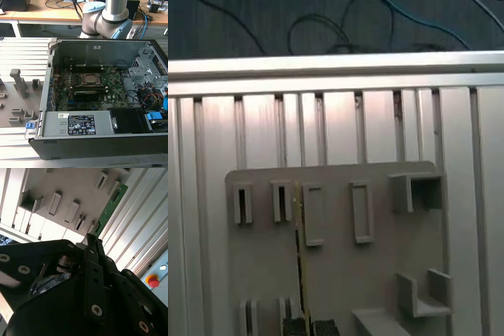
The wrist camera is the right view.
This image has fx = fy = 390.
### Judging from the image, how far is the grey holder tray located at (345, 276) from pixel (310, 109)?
167 mm

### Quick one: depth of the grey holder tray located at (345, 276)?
375 mm

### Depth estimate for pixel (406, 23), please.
1309 mm

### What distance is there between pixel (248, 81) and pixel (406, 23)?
1050 mm

